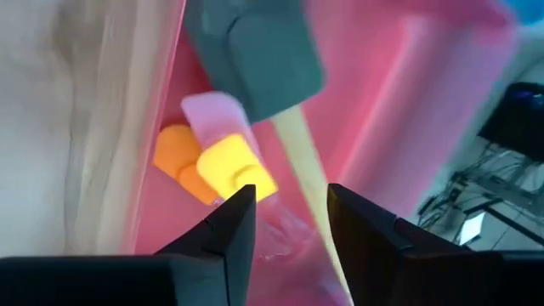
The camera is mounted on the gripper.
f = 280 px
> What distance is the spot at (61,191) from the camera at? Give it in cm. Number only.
14.8
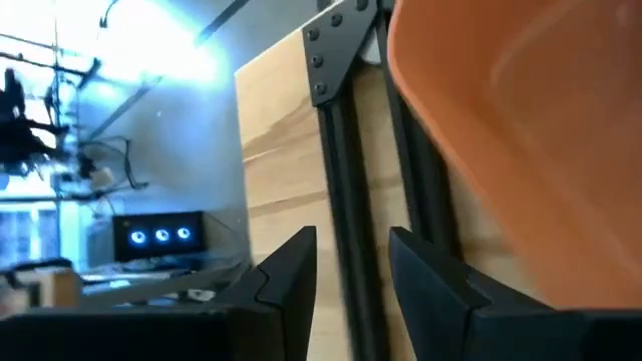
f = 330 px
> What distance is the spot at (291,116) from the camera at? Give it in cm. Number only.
26.7
